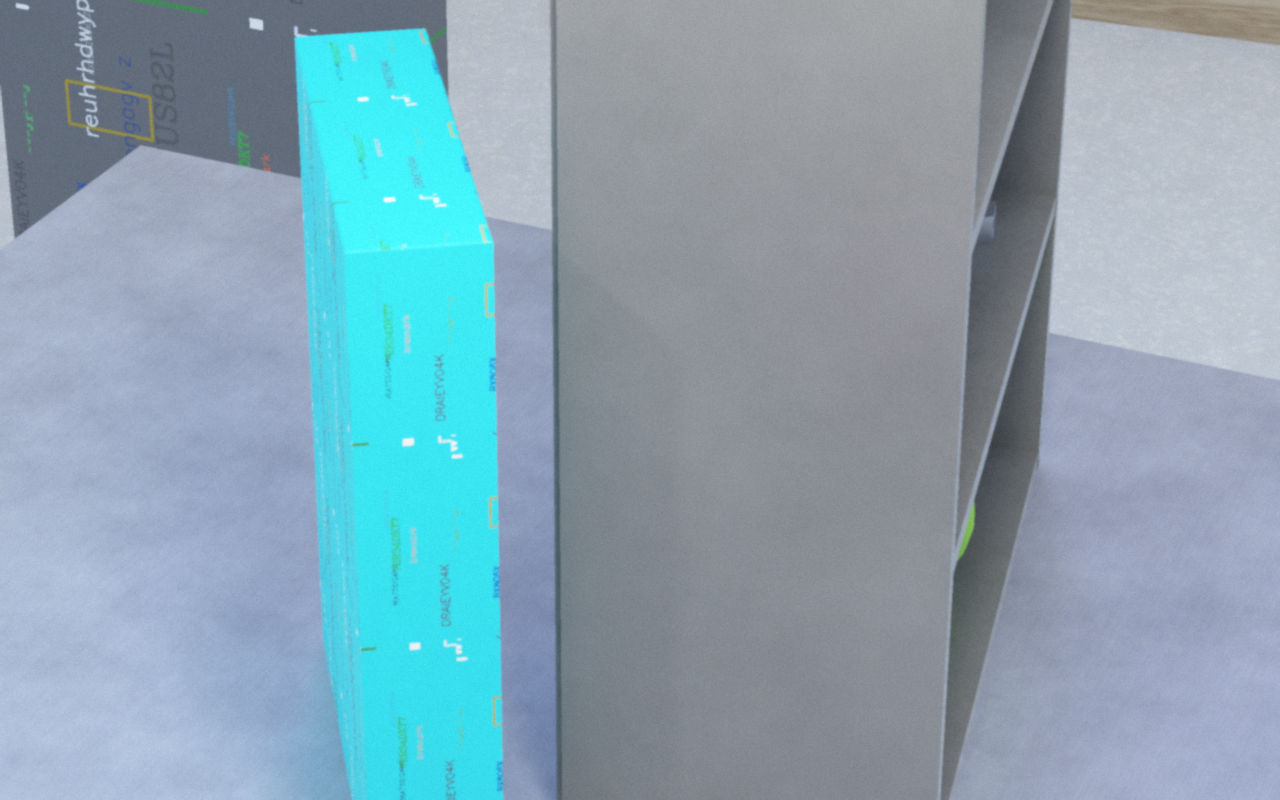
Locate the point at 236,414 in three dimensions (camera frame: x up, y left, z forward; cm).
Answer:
(-0.7, 20.3, 175.0)

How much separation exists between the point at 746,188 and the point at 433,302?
123 millimetres

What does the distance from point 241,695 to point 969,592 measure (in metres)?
0.33

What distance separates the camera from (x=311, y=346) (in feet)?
4.86

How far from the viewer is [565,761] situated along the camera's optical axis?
1.43 m

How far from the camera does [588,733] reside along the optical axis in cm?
142.1

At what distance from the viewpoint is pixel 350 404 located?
1.29 meters

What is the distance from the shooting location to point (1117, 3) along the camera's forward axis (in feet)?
14.32

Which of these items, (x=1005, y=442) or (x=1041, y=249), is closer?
(x=1041, y=249)

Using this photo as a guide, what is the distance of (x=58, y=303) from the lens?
1853mm

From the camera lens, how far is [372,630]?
4.387ft

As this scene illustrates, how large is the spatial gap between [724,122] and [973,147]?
3.61 inches

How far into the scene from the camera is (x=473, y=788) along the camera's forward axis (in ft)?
4.53

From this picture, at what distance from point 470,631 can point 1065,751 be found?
29.8cm

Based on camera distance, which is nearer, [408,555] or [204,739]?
[408,555]

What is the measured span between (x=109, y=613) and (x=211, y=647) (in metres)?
0.06

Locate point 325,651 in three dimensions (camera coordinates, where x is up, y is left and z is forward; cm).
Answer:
(-11.3, 14.1, 156.0)

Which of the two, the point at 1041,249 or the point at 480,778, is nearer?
the point at 480,778

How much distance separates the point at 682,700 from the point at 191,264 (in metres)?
0.59

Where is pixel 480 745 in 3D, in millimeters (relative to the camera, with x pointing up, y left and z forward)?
(-136, 63, 1372)

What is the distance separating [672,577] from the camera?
1.38m

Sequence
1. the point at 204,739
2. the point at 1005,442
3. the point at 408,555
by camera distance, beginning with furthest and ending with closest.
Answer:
the point at 1005,442 > the point at 204,739 > the point at 408,555

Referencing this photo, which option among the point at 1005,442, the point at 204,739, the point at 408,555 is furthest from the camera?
the point at 1005,442
